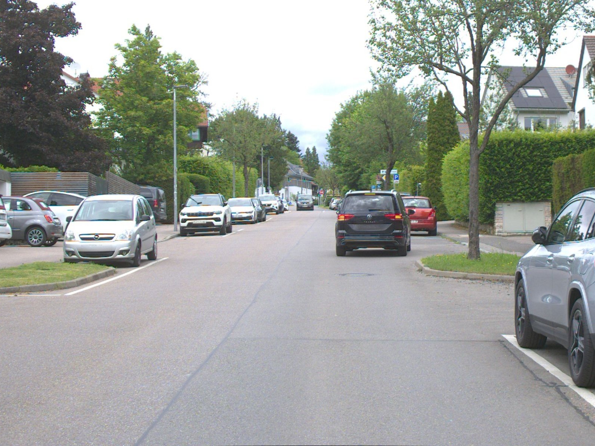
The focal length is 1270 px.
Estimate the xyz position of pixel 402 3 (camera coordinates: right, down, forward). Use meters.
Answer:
(2.15, -4.46, 26.02)

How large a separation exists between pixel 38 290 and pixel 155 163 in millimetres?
48272

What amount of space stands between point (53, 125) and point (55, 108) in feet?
4.40

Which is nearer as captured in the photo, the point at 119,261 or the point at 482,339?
the point at 482,339

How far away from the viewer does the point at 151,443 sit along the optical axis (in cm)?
797

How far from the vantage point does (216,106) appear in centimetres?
7041

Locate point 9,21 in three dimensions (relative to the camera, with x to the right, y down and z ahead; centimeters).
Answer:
(-1449, -1008, 6439)

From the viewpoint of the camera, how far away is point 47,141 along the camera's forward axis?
63.2 m

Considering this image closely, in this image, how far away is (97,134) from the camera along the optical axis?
218 ft

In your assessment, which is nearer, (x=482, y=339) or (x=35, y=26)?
(x=482, y=339)

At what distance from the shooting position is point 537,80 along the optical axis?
25.1m

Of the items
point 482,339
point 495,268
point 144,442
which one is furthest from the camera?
point 495,268

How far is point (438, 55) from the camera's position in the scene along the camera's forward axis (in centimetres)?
2415

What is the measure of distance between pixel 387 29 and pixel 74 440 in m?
16.1

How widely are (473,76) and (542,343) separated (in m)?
13.2

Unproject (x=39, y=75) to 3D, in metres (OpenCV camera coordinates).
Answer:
(-12.97, -7.35, 64.11)

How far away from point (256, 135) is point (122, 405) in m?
68.8

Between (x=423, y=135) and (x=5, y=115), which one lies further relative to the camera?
(x=423, y=135)

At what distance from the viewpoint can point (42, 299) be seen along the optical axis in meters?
19.5

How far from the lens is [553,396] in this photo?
9.91 metres

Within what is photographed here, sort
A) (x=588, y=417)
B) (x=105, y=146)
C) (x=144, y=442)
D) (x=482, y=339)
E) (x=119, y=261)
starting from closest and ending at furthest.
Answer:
(x=144, y=442), (x=588, y=417), (x=482, y=339), (x=119, y=261), (x=105, y=146)

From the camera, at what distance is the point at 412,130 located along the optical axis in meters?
77.5

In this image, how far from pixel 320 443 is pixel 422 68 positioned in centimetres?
1837
